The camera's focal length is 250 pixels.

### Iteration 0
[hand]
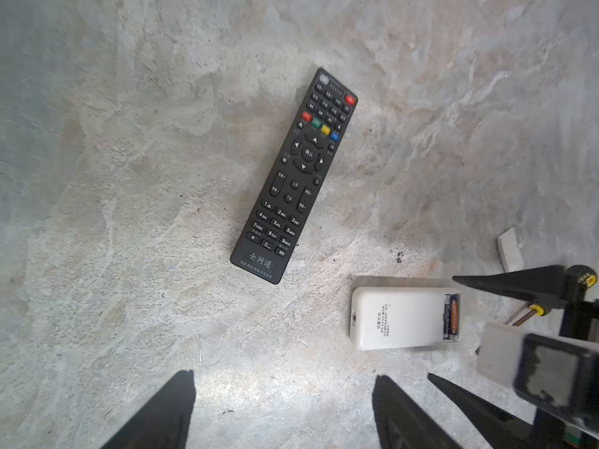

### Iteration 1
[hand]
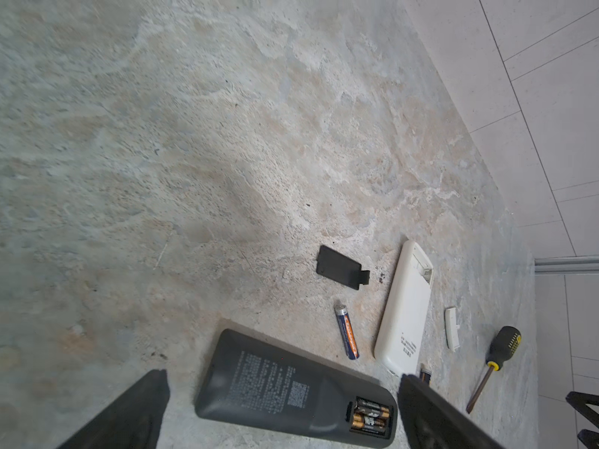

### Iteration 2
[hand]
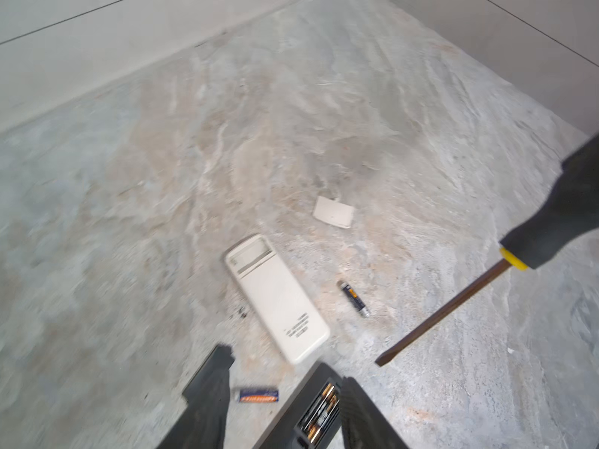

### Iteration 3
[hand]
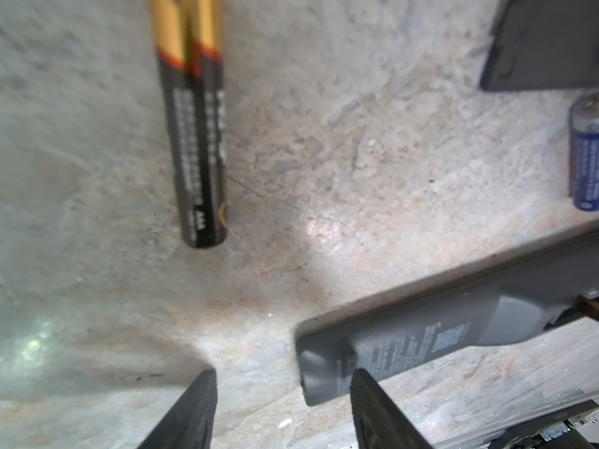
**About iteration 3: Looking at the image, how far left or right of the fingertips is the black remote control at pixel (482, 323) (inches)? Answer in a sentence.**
The lateral shift required before the jaws line up with the black remote control at pixel (482, 323) is 3.3 in right.

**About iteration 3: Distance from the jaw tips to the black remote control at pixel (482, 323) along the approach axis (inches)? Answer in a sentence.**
The gripper's remaining advance to be level with the black remote control at pixel (482, 323) is 0.7 in.

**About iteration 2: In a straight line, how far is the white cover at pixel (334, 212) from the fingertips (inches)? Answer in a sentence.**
From the fingertips, the distance to the white cover at pixel (334, 212) comes to 10.1 in.

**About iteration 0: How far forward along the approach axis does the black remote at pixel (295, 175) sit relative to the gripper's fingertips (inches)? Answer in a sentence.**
The forward offset of the black remote at pixel (295, 175) from the gripper's fingertips along the gripper's pointing direction is 5.8 in.

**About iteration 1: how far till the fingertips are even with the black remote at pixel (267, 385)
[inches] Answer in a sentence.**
Along the gripper's pointing direction, the black remote at pixel (267, 385) lies ahead of the fingertips by 1.6 in.

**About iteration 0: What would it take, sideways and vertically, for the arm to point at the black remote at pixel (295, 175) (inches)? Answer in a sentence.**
The alignment correction needed for the black remote at pixel (295, 175) in the gripper's own frame is 0.5 in right and 1.5 in up.

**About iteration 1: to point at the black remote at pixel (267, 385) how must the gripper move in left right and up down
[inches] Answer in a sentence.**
For a straight-on approach to the black remote at pixel (267, 385), shift the end effector 0.3 in left and 2.3 in down.

